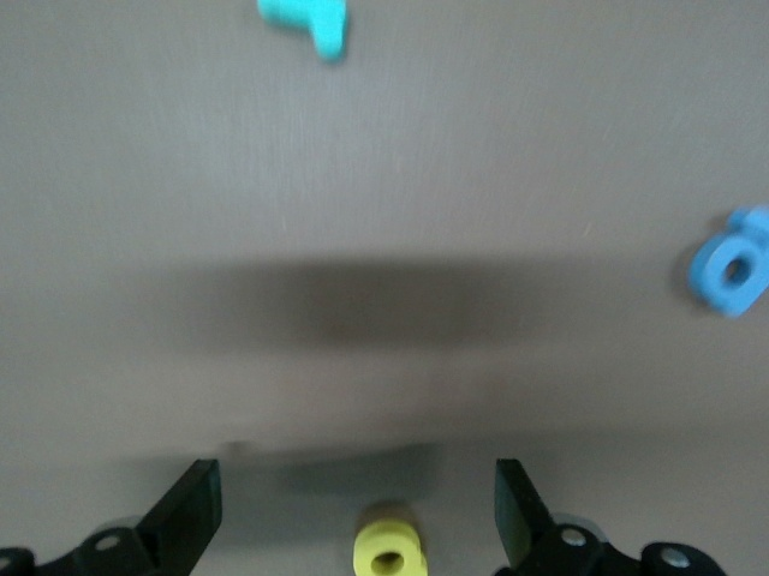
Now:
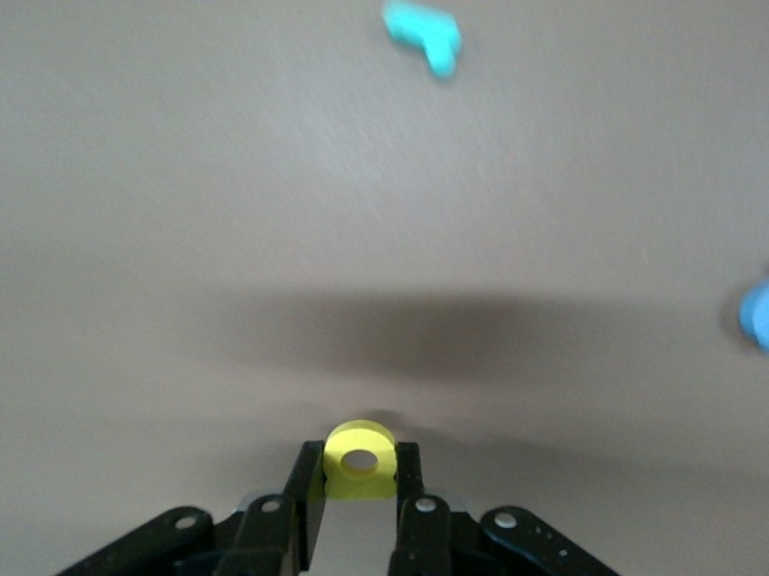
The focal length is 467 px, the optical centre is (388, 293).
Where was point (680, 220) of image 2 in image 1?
[616, 183]
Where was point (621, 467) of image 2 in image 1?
[593, 452]
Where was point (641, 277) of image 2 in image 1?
[584, 251]
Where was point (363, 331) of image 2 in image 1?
[294, 358]
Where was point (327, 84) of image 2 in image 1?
[201, 83]
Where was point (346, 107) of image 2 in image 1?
[228, 107]
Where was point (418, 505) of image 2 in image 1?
on the gripper
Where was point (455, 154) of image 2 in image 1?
[363, 144]
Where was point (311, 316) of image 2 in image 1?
[232, 350]
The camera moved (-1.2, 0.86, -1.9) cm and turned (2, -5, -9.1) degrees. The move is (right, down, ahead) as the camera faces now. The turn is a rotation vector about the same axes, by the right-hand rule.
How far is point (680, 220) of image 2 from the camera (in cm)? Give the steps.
Match in image 1: (616, 183)
Lens distortion: small
Without the rotation = (616, 183) rotated by (-2, 5, 9.1) degrees = (681, 237)
Parallax in y = 237 − 220 = 17 px
Pixels from centre = 237 − 293 = -56 px
Depth = (focal length × move down − pixels from centre × move ahead) ÷ parallax = (467 × 0.86 − (-56) × (-1.9)) ÷ 17 = (401.62 − 106.4) ÷ 17 = 295.22 ÷ 17 = 17.4 cm
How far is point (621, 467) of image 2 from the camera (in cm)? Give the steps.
Match in image 1: (593, 452)
Lens distortion: small
Without the rotation = (593, 452) rotated by (-2, 5, 9.1) degrees = (616, 513)
Parallax in y = 513 − 467 = 46 px
Pixels from centre = 513 − 293 = 220 px
Depth = (focal length × move down − pixels from centre × move ahead) ÷ parallax = (467 × 0.86 − 220 × (-1.9)) ÷ 46 = (401.62 − (-418)) ÷ 46 = 819.62 ÷ 46 = 17.8 cm
